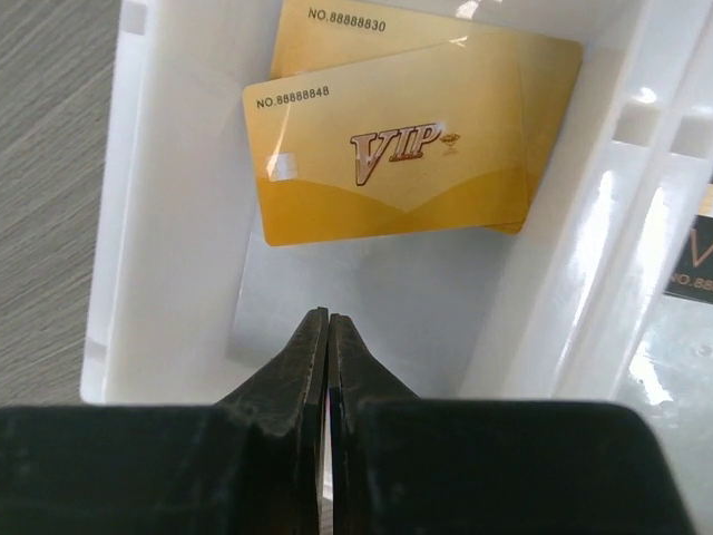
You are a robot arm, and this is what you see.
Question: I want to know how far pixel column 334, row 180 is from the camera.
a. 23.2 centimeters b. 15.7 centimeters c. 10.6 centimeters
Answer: b

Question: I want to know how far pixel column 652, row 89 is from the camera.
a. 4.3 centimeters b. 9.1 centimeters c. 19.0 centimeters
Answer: b

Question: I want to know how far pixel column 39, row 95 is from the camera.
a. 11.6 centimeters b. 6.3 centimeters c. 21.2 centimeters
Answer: c

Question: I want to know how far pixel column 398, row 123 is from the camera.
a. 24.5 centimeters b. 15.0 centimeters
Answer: b

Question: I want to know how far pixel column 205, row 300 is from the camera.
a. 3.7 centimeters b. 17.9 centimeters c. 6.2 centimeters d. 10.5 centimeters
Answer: b

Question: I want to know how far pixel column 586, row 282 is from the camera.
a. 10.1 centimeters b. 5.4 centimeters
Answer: a

